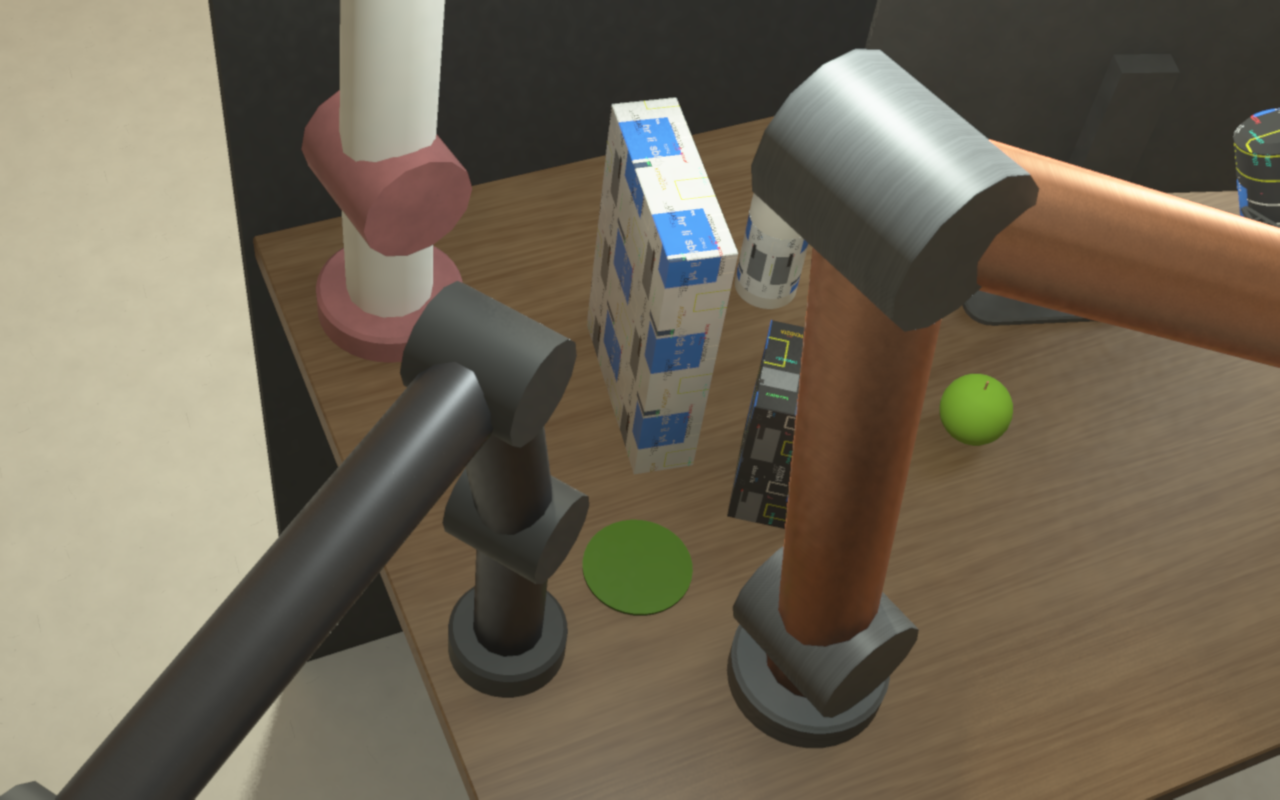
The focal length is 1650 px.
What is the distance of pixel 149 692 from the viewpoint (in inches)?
34.52

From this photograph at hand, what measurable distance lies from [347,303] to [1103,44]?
724 millimetres

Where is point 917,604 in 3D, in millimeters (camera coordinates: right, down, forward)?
(241, 178, 1429)

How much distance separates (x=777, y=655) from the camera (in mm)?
1280

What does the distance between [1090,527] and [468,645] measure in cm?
58.2

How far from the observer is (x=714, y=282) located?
1297mm

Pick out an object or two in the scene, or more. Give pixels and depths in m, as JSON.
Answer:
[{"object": "coaster", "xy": [637, 567], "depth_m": 1.419}]

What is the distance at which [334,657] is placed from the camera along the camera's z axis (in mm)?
2293

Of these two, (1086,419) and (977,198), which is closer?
(977,198)

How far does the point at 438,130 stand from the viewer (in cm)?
160.8

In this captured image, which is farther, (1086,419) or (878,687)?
(1086,419)

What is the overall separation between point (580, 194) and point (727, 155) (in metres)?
0.172

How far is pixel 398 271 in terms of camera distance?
1.477 metres

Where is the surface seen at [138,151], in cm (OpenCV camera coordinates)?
(-87.0, -43.1, 285.6)

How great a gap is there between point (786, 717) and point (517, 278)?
0.537 metres

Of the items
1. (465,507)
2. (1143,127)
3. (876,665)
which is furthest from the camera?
(1143,127)

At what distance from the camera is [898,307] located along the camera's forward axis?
2.682 ft

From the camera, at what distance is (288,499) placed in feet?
6.473
